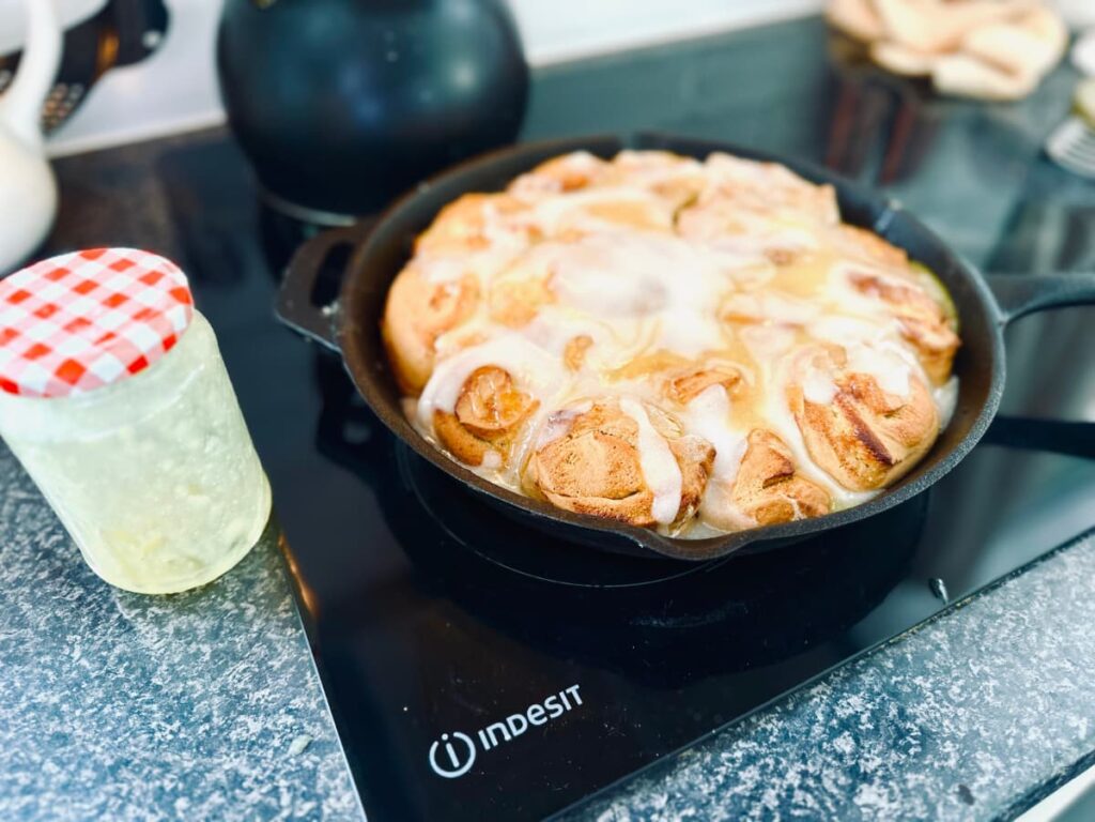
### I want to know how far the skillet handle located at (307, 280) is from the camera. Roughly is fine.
around 0.56 m

